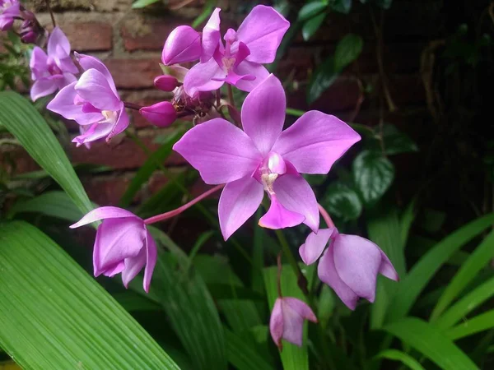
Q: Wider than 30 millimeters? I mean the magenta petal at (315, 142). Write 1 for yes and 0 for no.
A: 0
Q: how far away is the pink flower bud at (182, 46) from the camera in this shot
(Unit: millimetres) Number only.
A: 166
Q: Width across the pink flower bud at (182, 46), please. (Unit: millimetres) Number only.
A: 9
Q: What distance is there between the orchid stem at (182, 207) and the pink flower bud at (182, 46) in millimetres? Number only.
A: 45
